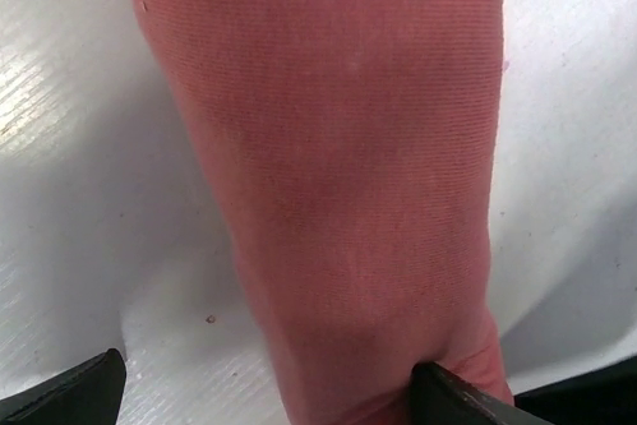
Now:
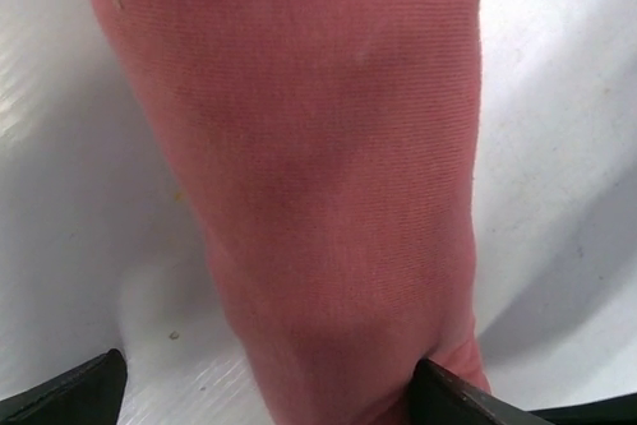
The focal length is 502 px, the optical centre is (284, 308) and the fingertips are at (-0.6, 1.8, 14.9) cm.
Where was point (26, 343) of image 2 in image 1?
[68, 320]
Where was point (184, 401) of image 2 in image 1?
[216, 385]
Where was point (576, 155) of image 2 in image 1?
[617, 162]
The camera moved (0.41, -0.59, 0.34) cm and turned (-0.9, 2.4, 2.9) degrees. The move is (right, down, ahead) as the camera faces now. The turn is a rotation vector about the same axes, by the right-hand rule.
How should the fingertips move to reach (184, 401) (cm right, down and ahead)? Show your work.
In image 1: (216, 385)
Lens distortion: small
Corrected for the turn = (216, 385) rotated by (0.9, -2.4, -2.9) degrees = (198, 381)
Shift in y = 381 − 401 = -20 px
Pixels from centre = 381 − 308 = 73 px
Depth = (focal length × move down − pixels from centre × move ahead) ÷ shift = (502 × (-0.59) − 73 × 0.34) ÷ (-20) = (-296.18 − 24.82) ÷ (-20) = -321 ÷ (-20) = 16.1 cm
Right of the camera = (x − centre x) × depth ÷ focal length = (184 − 284) × 16.1 ÷ 502 = -3.2 cm
Down from the camera = (y − centre y) × depth ÷ focal length = (401 − 308) × 16.1 ÷ 502 = 3.0 cm
Offset = (right, down, depth) − fingertips = (-3.2, 3.0, 16.1) − (-0.6, 1.8, 14.9) = (-2.6, 1.2, 1.2) cm
Between the fingers? maybe
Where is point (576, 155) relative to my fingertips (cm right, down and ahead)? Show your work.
In image 1: (617, 162)
Lens distortion: small
Corrected for the turn = (617, 162) rotated by (0.9, -2.4, -2.9) degrees = (581, 142)
Shift in y = 142 − 155 = -13 px
Pixels from centre = 142 − 308 = -166 px
Depth = (focal length × move down − pixels from centre × move ahead) ÷ shift = (502 × (-0.59) − (-166) × 0.34) ÷ (-13) = (-296.18 − (-56.44)) ÷ (-13) = -239.74 ÷ (-13) = 18.4 cm
Right of the camera ≈ 10.8 cm
Down from the camera ≈ -5.7 cm
Offset = (right, down, depth) − fingertips = (10.8, -5.7, 18.4) − (-0.6, 1.8, 14.9) = (11.4, -7.5, 3.5) cm
Between the fingers? no
